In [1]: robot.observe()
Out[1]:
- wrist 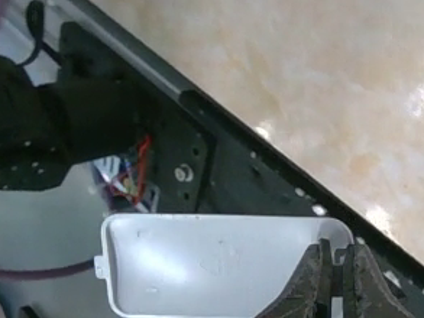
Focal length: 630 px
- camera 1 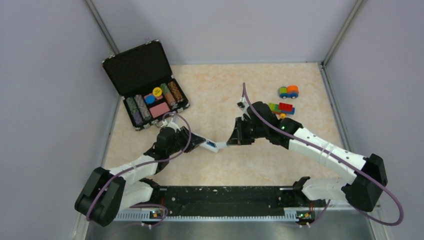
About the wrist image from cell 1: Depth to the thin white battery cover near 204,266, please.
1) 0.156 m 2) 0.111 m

1

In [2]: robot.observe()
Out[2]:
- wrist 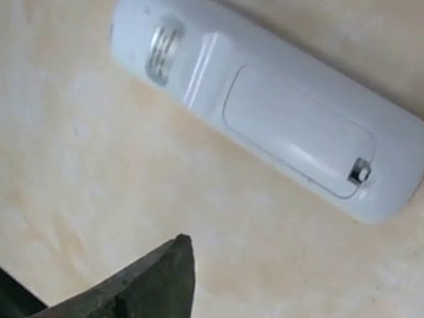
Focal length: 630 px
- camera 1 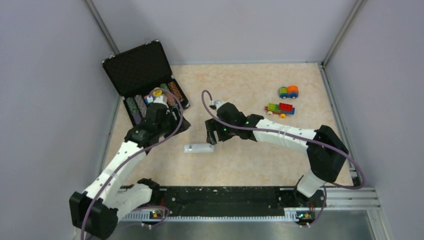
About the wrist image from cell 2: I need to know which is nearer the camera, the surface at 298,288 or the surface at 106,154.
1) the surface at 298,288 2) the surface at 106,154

1

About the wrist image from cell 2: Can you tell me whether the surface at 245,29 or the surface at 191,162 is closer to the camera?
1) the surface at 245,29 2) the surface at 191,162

1

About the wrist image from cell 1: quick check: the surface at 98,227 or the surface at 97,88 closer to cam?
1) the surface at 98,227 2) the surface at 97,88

2

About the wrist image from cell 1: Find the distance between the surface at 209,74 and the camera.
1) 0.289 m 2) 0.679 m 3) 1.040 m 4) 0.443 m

4

